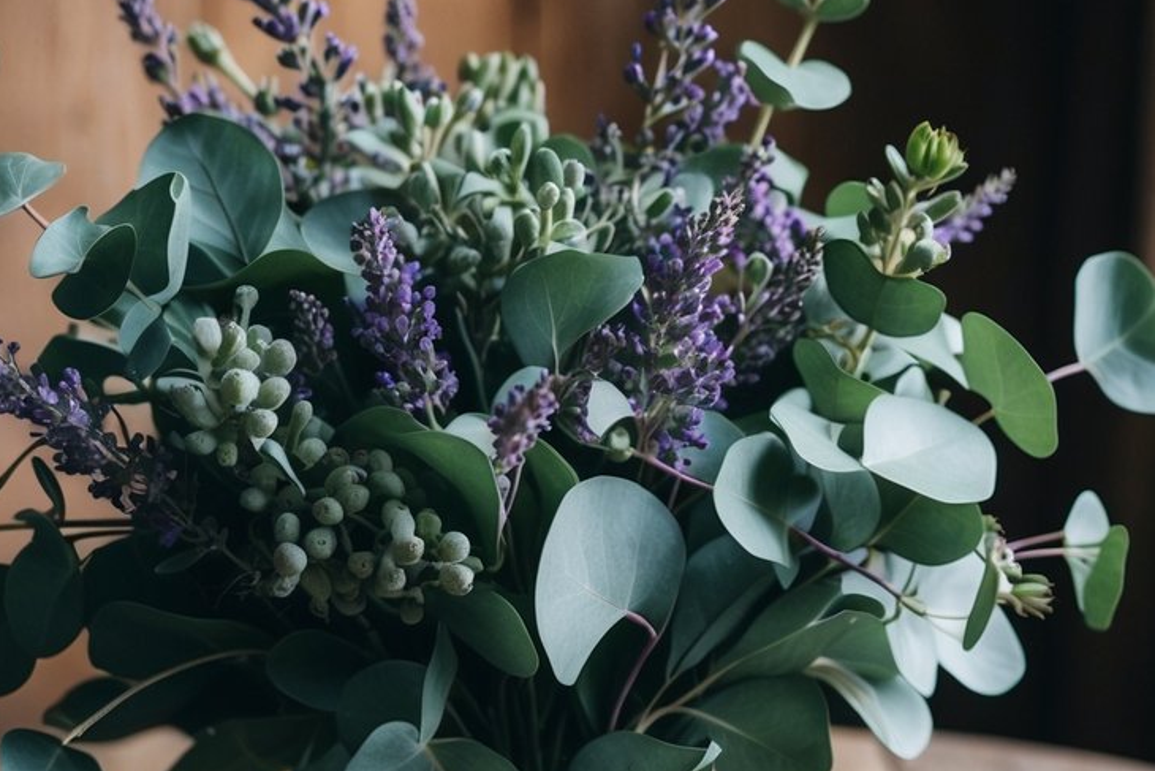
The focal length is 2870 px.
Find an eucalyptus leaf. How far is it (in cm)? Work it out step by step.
Position in the image: (605, 569)
Opposite edges: (554, 673), (643, 486)
Span in the image = √((643 - 554)² + (673 - 486)²) = 207 px
Physical span ≈ 5.8 cm
Depth = focal length · physical span / span in the image = 2870 · 5.8 / 207 = 80.4 cm
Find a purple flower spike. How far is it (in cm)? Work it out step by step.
Position in the image: (399, 320)
Opposite edges: (367, 212), (429, 409)
Span in the image = √((429 - 367)² + (409 - 212)²) = 207 px
Physical span ≈ 5.6 cm
Depth = focal length · physical span / span in the image = 2870 · 5.6 / 207 = 77.6 cm
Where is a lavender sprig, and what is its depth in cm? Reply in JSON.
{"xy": [38, 407], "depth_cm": 78.0}
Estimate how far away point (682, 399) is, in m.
0.80
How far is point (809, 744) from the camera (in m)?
0.84
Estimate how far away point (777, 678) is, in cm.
85.8
